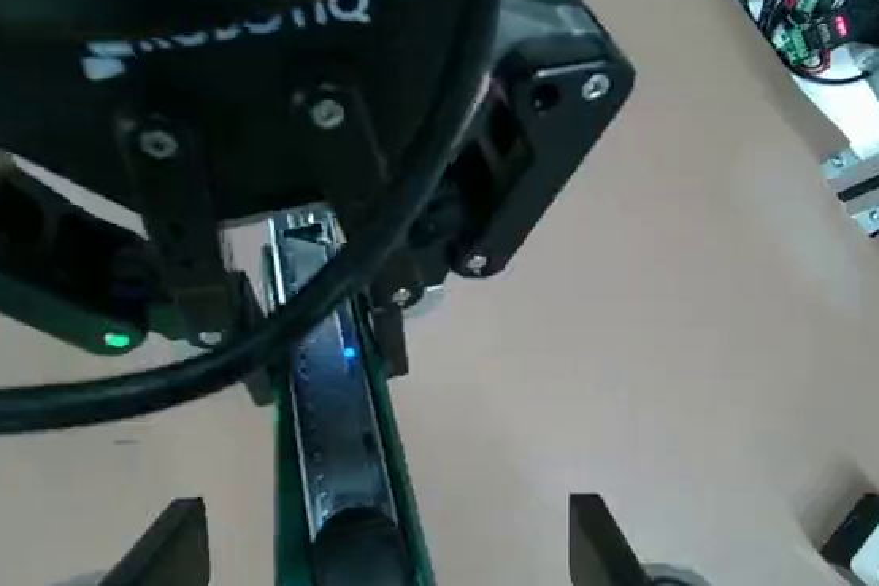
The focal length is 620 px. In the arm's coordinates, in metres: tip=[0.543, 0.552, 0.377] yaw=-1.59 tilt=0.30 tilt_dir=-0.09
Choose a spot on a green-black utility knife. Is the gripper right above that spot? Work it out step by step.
Green-black utility knife: at (338, 432)
Going straight down, the gripper lands at: (393, 499)
Error right in the image ≈ -0.011 m
Error up in the image ≈ 0.018 m
Image right, in the arm's axes = (cos(yaw), sin(yaw)) = (cos(-1.59), sin(-1.59)) = (-0.019, -1.000)
Image up, in the arm's axes = (-sin(yaw), cos(yaw)) = (1.000, -0.019)
Move = error right · image right + error up · image up = -0.011 · (-0.019, -1.000) + 0.018 · (1.000, -0.019) = (0.018, 0.011) m
Target = tip + move = (0.543, 0.552) + (0.018, 0.011) = (0.561, 0.563) m
Length of the move = √(0.018² + 0.011²) = 0.021 m
Lined up (within 0.02 m)? 0.021 ≥ 0.02, so no
